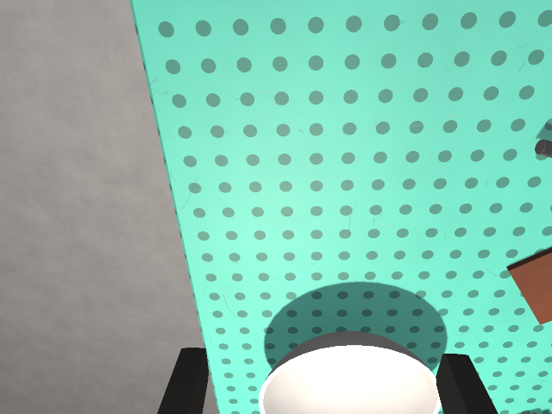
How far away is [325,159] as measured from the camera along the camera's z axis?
243mm

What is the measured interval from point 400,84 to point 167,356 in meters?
1.263

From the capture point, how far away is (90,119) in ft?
2.996

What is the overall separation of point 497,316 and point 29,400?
1.589 m

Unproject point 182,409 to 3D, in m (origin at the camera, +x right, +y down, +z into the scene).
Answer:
(-0.021, 0.045, 0.103)

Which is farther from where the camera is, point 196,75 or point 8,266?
point 8,266

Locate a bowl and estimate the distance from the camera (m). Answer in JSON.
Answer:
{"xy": [349, 379], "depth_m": 0.342}

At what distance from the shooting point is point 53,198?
102.6 cm

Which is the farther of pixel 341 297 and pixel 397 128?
pixel 341 297

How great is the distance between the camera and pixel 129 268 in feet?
3.722

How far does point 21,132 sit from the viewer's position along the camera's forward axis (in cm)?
93.7

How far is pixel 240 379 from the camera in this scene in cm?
35.5

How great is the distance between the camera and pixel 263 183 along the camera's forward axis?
253mm

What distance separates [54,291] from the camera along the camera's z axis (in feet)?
3.912

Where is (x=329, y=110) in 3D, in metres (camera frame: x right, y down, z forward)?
(0.027, -0.048, 0.227)

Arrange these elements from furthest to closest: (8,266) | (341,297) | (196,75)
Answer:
(8,266)
(341,297)
(196,75)

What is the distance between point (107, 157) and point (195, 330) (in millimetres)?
545

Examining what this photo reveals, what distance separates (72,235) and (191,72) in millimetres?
975
